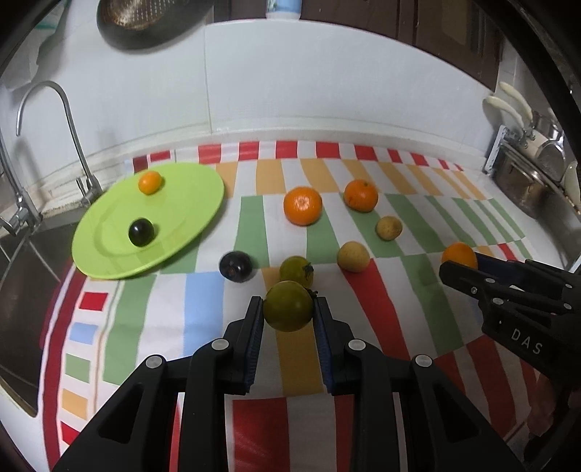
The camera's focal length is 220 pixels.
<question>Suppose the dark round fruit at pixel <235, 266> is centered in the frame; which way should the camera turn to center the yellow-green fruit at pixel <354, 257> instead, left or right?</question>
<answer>Right.</answer>
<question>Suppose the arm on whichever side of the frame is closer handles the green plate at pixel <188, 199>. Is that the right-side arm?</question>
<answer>No.</answer>
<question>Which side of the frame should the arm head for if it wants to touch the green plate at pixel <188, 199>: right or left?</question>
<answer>Left.</answer>
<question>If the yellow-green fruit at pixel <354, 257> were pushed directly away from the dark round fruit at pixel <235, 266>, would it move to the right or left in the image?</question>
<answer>Right.</answer>
